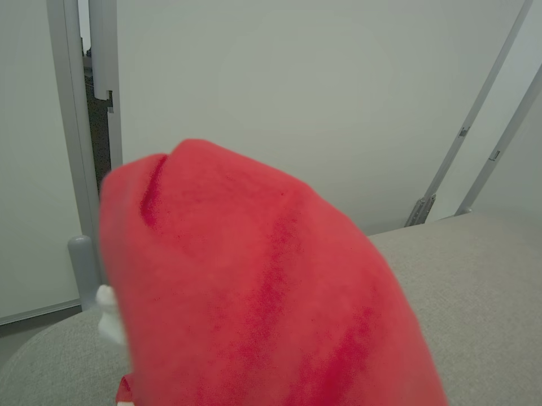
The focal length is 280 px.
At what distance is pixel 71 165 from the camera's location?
431 millimetres

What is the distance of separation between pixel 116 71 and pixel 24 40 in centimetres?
10.4

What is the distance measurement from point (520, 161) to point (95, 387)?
3.795ft

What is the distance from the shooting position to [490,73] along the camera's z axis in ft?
2.71

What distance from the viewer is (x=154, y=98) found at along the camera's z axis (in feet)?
1.42

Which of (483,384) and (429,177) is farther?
(429,177)

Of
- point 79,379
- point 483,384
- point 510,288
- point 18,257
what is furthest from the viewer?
point 18,257

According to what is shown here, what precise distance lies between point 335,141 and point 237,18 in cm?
35.7

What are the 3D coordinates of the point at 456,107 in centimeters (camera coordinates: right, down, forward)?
(58.2, -30.1, 83.9)

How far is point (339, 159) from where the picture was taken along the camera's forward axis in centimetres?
72.0

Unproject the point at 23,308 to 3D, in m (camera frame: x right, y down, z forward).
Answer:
(-0.474, 0.202, 0.520)

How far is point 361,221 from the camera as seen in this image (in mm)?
963

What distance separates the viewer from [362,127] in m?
0.69

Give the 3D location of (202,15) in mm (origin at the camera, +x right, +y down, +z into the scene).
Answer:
(-100, -275, 399)

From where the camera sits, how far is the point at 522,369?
27.5 cm

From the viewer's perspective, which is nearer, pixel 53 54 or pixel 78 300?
pixel 53 54

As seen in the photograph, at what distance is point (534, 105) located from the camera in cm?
77.9

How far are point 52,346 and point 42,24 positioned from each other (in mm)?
369

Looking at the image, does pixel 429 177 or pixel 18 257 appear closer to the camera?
pixel 18 257

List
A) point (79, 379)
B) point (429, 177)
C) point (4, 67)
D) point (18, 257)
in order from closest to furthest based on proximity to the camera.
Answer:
1. point (79, 379)
2. point (4, 67)
3. point (18, 257)
4. point (429, 177)

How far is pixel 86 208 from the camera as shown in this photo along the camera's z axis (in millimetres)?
481

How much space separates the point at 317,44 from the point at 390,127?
351 mm

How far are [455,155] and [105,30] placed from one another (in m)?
1.12
